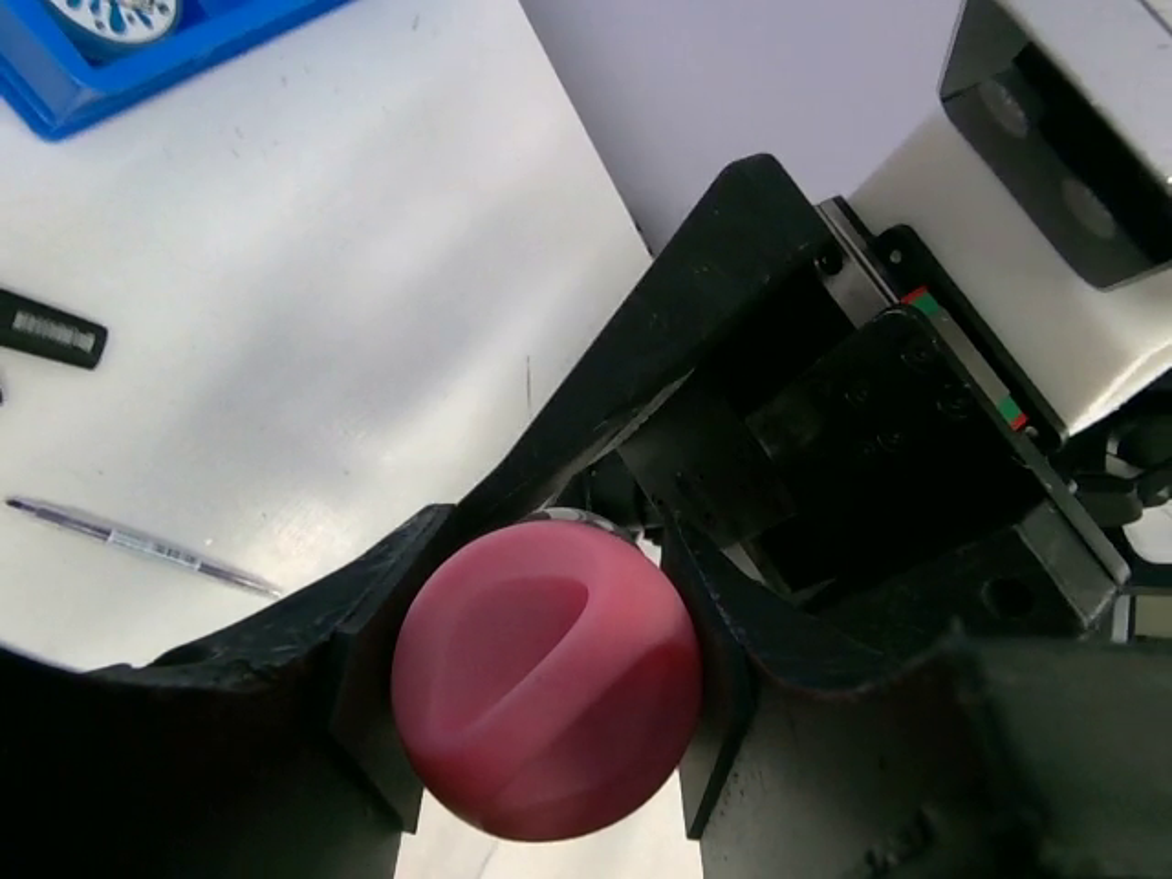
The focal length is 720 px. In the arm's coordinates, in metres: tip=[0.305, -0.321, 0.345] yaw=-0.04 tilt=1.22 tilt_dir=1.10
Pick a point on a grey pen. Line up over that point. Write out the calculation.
Grey pen: pixel (63, 517)
Going straight down, the gripper lands at: (93, 532)
Gap right in the image ≈ -0.014 m
Gap up in the image ≈ 0.006 m
Image right, in the arm's axes = (cos(yaw), sin(yaw)) = (cos(-0.04), sin(-0.04)) = (0.999, -0.040)
Image up, in the arm's axes = (-sin(yaw), cos(yaw)) = (0.040, 0.999)
Move = gap right × image right + gap up × image up = -0.014 × (0.999, -0.040) + 0.006 × (0.040, 0.999) = (-0.014, 0.007) m
Target = tip + move = (0.305, -0.321) + (-0.014, 0.007) = (0.291, -0.314) m
Length of the move = √((-0.014)² + 0.007²) = 0.016 m
Already lined up (within 0.02 m)? 0.016 < 0.02, so yes
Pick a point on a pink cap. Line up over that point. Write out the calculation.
Pink cap: pixel (546, 669)
Going straight down, the gripper lands at: (93, 532)
Gap right in the image ≈ -0.041 m (measured parallel to the ground, though from here the point appears right of the landing spot)
Gap up in the image ≈ -0.020 m
Image right, in the arm's axes = (cos(yaw), sin(yaw)) = (cos(-0.04), sin(-0.04)) = (0.999, -0.040)
Image up, in the arm's axes = (-sin(yaw), cos(yaw)) = (0.040, 0.999)
Move = gap right × image right + gap up × image up = -0.041 × (0.999, -0.040) + (-0.020) × (0.040, 0.999) = (-0.042, -0.018) m
Target = tip + move = (0.305, -0.321) + (-0.042, -0.018) = (0.263, -0.339) m
Length of the move = √((-0.042)² + (-0.018)²) = 0.046 m
Already lined up (within 0.02 m)? 0.046 ≥ 0.02, so no
